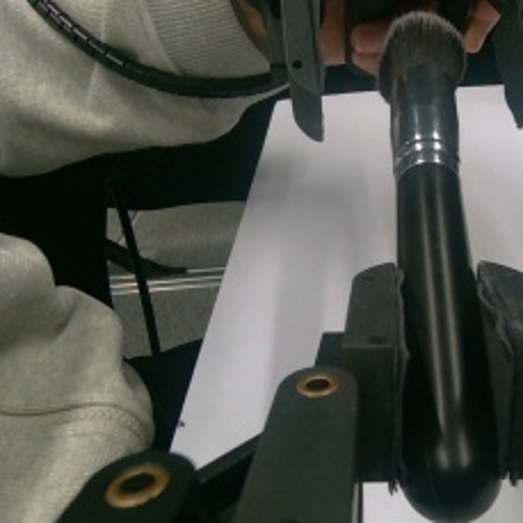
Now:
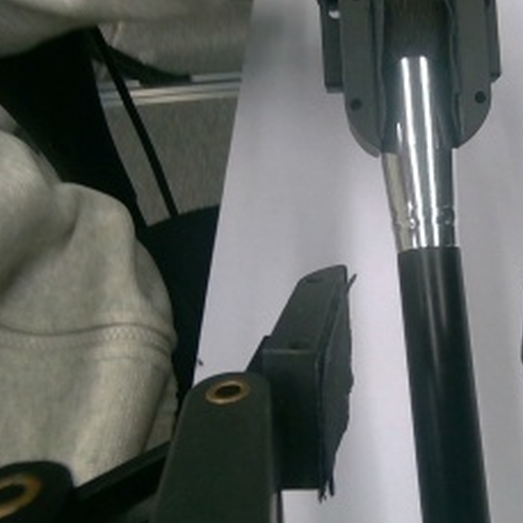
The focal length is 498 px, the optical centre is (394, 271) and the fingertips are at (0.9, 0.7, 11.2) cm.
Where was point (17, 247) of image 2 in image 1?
[9, 313]
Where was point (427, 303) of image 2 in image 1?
[426, 264]
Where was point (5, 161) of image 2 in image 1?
[18, 246]
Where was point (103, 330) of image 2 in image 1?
[80, 409]
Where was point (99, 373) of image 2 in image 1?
[67, 448]
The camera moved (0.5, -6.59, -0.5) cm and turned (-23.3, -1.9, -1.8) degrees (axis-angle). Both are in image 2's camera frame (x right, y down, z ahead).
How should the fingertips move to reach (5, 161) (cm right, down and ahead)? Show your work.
Match in image 1: (18, 246)
Lens distortion: small
Corrected for the turn = (18, 246) rotated by (23.3, 1.9, 1.8) degrees = (6, 16)
Shift in y = 16 - 161 = -145 px
Pixels from centre = 16 - 271 = -255 px
Depth = (focal length × move down - pixels from centre × move ahead) / shift = (498 × (-6.59) - (-255) × (-0.5)) / (-145) = (-3281.82 - 127.5) / (-145) = -3409.32 / (-145) = 23.5 cm
Right of the camera ≈ -18.5 cm
Down from the camera ≈ -5.3 cm
From the fingertips = (right, down, depth) - fingertips = (-18.5, -5.3, 23.5) - (0.9, 0.7, 11.2) = (-19.4, -6.0, 12.3) cm
Between the fingers? no
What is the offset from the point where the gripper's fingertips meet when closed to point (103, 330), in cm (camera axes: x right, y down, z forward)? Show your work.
Match in image 1: (80, 409)
Lens distortion: small
Corrected for the turn = (80, 409) rotated by (23.3, 1.9, 1.8) degrees = (109, 193)
Shift in y = 193 - 330 = -137 px
Pixels from centre = 193 - 271 = -78 px
Depth = (focal length × move down - pixels from centre × move ahead) / shift = (498 × (-6.59) - (-78) × (-0.5)) / (-137) = (-3281.82 - 39) / (-137) = -3320.82 / (-137) = 24.2 cm
Right of the camera = (x - centre x) × depth / focal length = (103 - 394) × 24.2 / 498 = -14.1 cm
Down from the camera = (y - centre y) × depth / focal length = (330 - 271) × 24.2 / 498 = 2.9 cm
From the fingertips = (right, down, depth) - fingertips = (-14.1, 2.9, 24.2) - (0.9, 0.7, 11.2) = (-15.0, 2.2, 13.0) cm
Between the fingers? no
